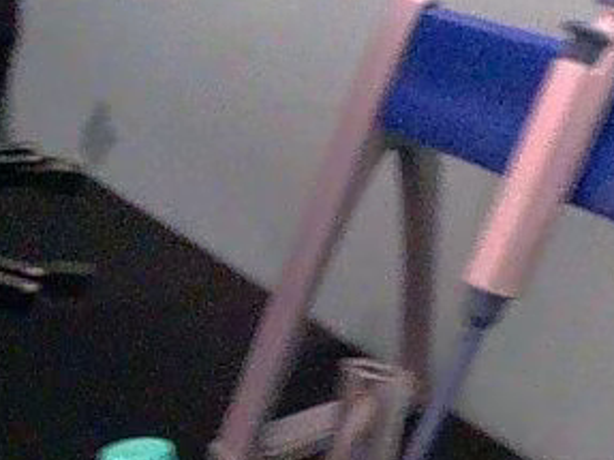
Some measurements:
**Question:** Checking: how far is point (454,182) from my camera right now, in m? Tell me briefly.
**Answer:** The depth is 0.566 meters.

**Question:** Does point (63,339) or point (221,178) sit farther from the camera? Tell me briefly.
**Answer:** Point (221,178) is the farther one.

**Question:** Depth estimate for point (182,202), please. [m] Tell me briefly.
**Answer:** Maybe 0.822 meters.

